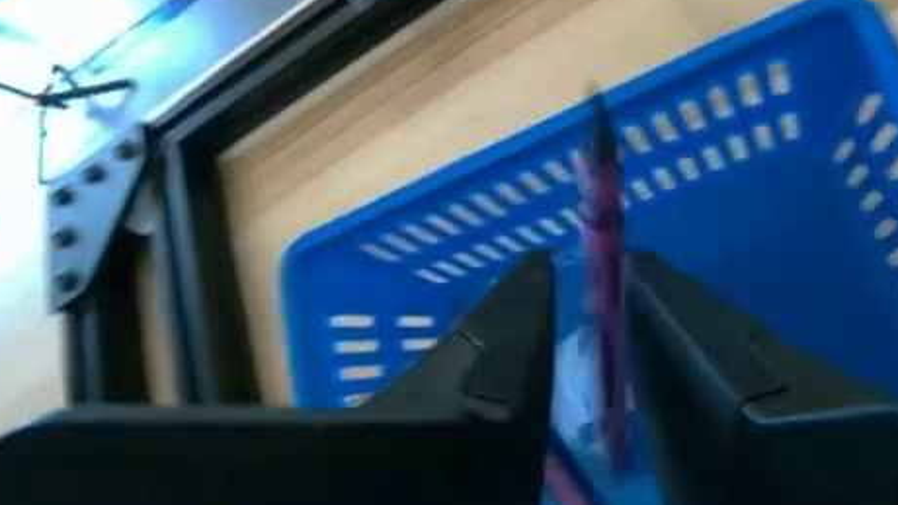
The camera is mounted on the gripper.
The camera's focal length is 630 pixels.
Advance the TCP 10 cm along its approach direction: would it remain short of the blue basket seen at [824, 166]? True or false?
False
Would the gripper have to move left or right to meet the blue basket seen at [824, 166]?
right
